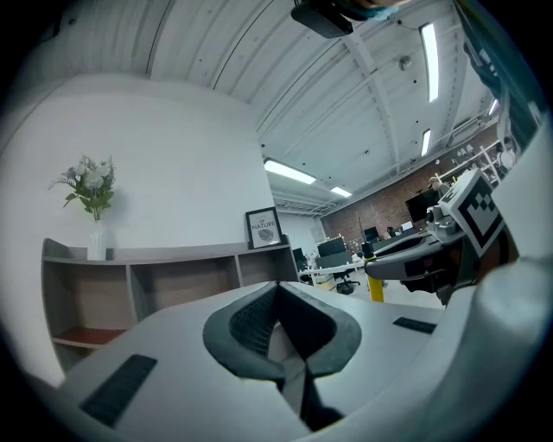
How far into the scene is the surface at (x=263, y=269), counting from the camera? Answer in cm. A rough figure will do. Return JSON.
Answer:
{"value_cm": 67}
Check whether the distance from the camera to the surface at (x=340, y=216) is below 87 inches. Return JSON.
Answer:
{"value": false}
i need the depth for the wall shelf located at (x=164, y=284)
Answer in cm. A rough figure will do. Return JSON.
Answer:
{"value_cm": 39}
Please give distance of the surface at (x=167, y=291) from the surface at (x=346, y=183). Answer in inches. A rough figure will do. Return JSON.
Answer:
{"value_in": 179}
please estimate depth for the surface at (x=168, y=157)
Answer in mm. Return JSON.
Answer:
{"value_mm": 572}
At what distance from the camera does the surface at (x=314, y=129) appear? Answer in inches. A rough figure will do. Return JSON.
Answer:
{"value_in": 73}
